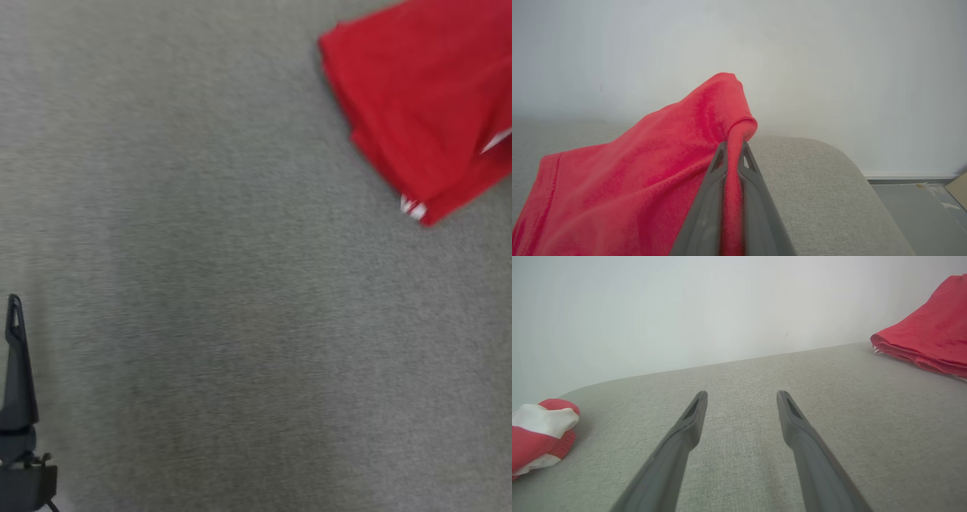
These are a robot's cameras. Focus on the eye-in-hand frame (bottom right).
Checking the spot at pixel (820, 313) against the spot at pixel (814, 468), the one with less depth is the spot at pixel (814, 468).
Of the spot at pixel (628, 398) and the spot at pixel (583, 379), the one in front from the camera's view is the spot at pixel (628, 398).
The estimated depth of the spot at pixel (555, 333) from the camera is 411mm.
